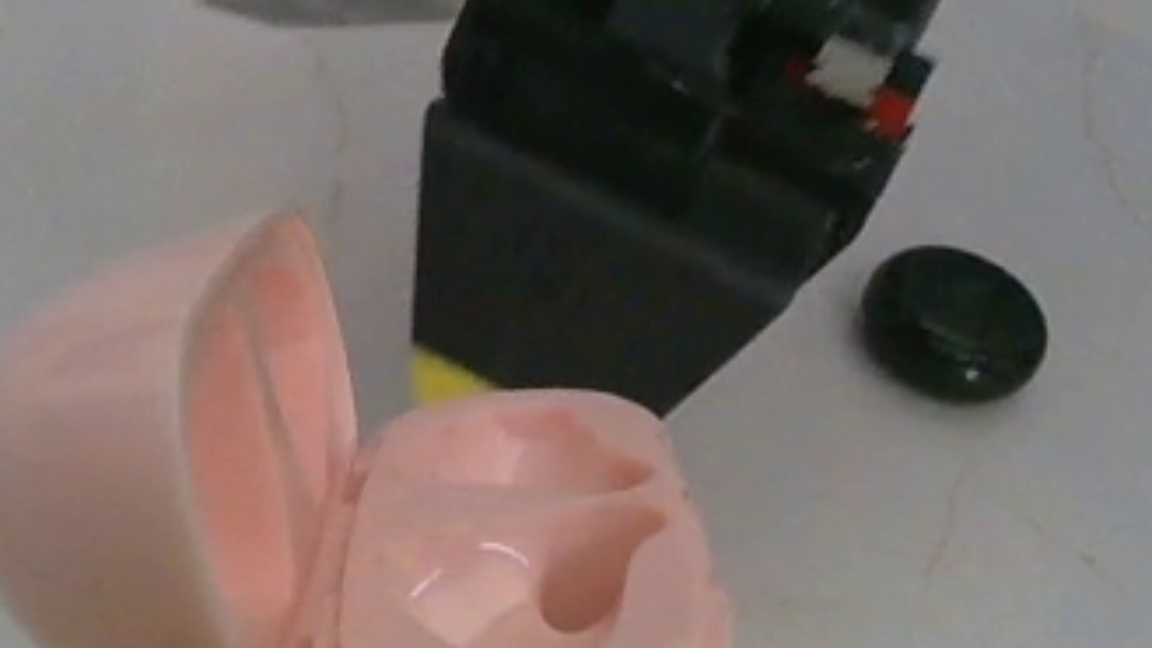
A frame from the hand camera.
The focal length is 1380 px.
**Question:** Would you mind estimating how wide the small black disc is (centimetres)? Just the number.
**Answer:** 4.9

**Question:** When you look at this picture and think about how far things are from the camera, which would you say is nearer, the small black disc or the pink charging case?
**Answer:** pink charging case

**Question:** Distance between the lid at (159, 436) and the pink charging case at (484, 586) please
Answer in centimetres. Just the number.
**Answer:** 2.0

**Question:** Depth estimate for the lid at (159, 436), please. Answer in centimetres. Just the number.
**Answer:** 6.4

